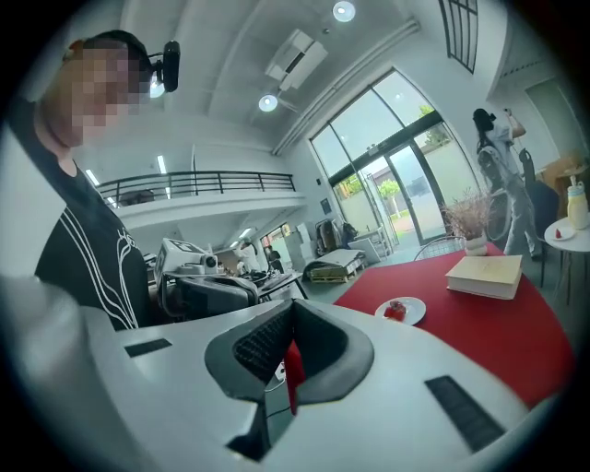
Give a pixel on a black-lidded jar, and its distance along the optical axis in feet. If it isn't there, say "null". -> null
